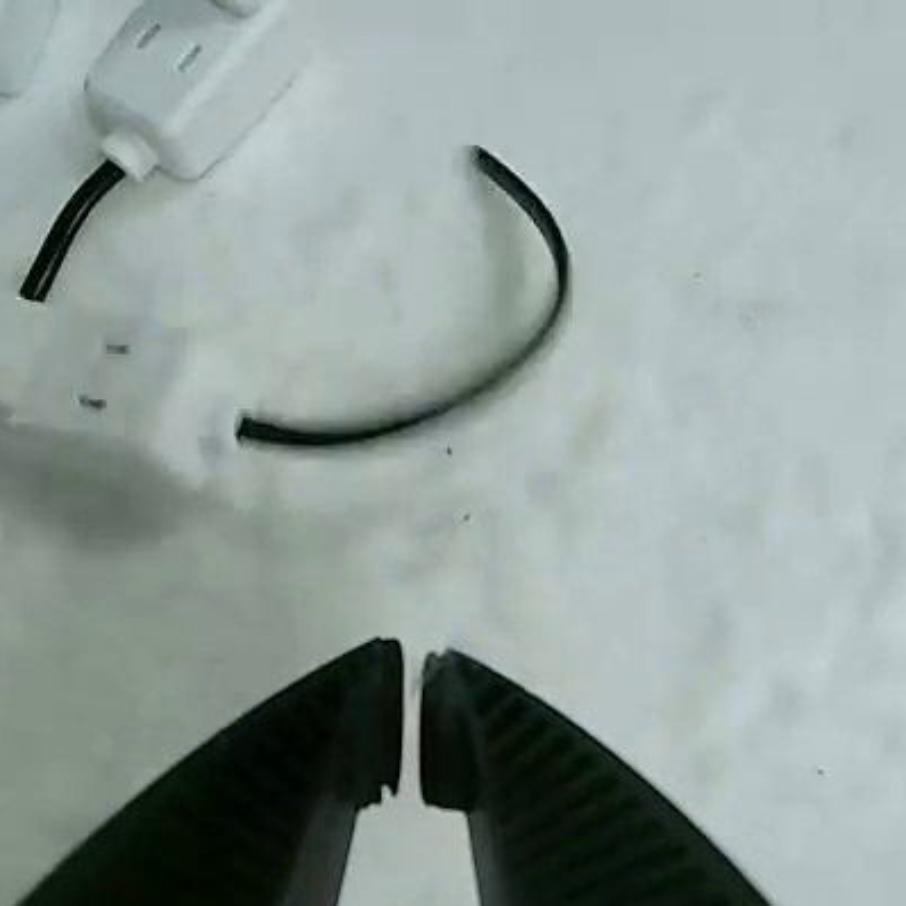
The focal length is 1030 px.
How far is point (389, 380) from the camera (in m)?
0.219
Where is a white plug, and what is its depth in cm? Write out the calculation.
Location: (191, 69)
Endpoints: (87, 89), (284, 89)
Apparent size = 284 - 87 = 197 px
True size ≈ 4.5 cm
Depth = focal length × true size / apparent size = 1030 × 4.5 / 197 = 23.5 cm
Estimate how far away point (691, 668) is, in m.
0.194
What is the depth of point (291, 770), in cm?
10.9
